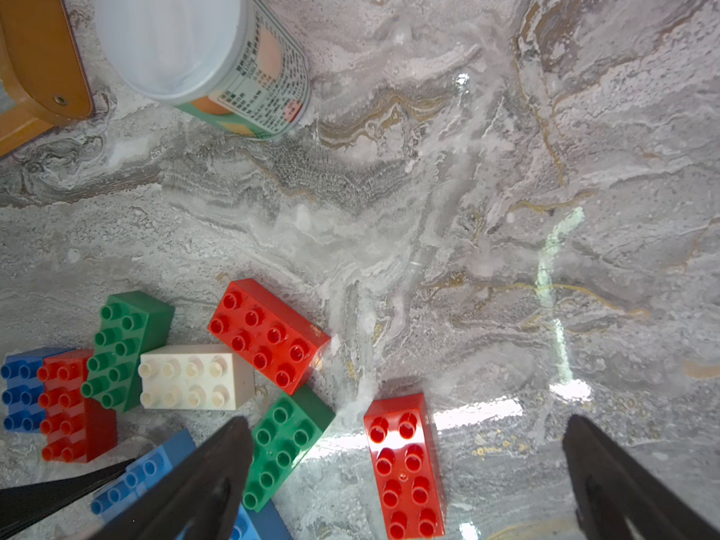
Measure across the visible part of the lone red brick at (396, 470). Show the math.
Real span ≈ 3.4 cm
Endpoints: (374, 474), (438, 463)
Apparent span = sqrt((438 - 374)^2 + (474 - 463)^2) = 65 px
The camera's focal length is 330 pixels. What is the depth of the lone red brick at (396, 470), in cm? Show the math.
Depth = focal length * real span / apparent span = 330 * 3.4 / 65 = 17.3 cm
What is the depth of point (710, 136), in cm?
16.2
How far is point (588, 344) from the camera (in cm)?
17.3
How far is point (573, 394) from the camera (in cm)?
17.5
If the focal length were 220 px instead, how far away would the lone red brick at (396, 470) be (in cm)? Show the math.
Depth = focal length * real span / apparent span = 220 * 3.4 / 65 = 11.5 cm
